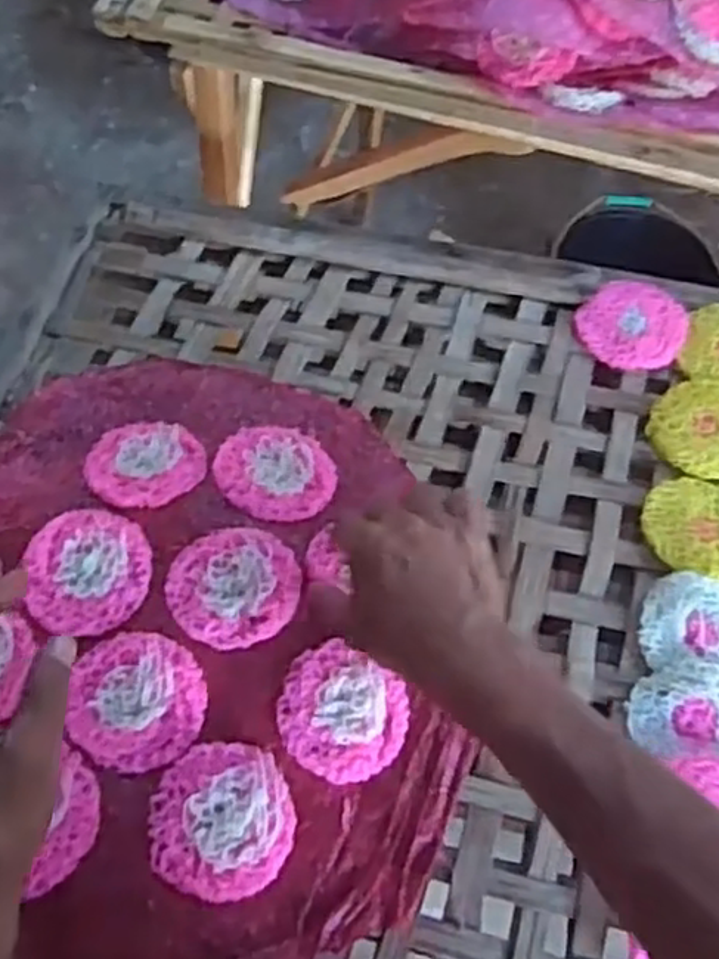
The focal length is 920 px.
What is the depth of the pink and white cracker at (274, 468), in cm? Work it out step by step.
Edges: (212, 474), (338, 474)
Real size ≈ 8.5 cm
Size in the image = 338 − 212 = 126 px
Distance = focal length × real size / size in the image = 920 × 8.5 / 126 = 62.1 cm
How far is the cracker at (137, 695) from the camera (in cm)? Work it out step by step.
Edges: (136, 632), (136, 775)
Real size ≈ 8.3 cm
Size in the image = 775 − 632 = 143 px
Distance = focal length × real size / size in the image = 920 × 8.3 / 143 = 53.4 cm
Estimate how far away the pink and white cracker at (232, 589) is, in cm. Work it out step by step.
Edges: (163, 588), (302, 588)
Real size ≈ 8.6 cm
Size in the image = 302 − 163 = 139 px
Distance = focal length × real size / size in the image = 920 × 8.6 / 139 = 56.9 cm
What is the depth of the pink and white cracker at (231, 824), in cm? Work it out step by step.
Edges: (219, 742), (219, 905)
Real size ≈ 9.0 cm
Size in the image = 905 − 742 = 163 px
Distance = focal length × real size / size in the image = 920 × 9.0 / 163 = 50.8 cm
